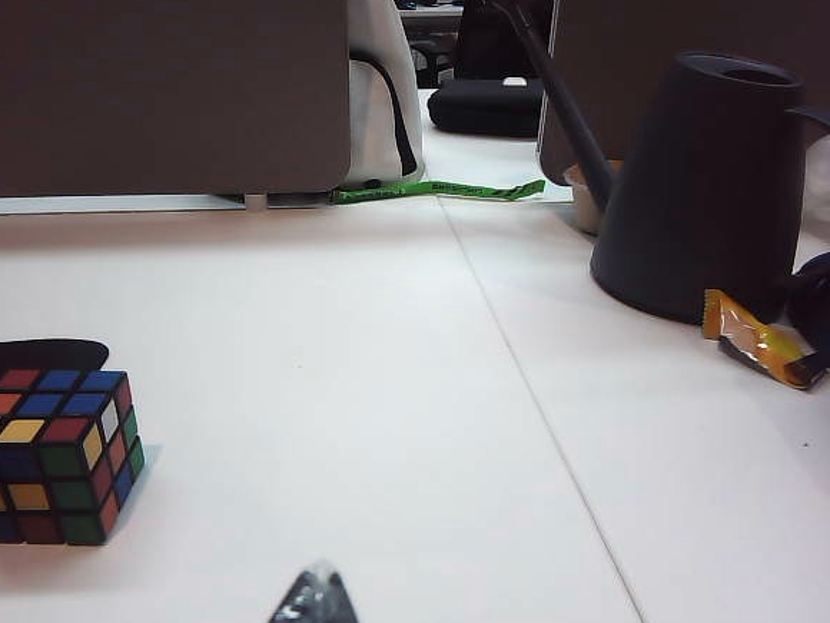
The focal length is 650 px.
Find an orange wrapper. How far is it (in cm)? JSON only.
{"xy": [762, 341], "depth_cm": 43.7}
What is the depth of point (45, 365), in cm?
42.2
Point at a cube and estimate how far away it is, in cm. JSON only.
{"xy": [47, 459], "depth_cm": 27.4}
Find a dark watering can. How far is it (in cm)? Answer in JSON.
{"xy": [709, 179], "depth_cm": 44.8}
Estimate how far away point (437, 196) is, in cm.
74.3
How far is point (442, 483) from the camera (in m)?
0.333
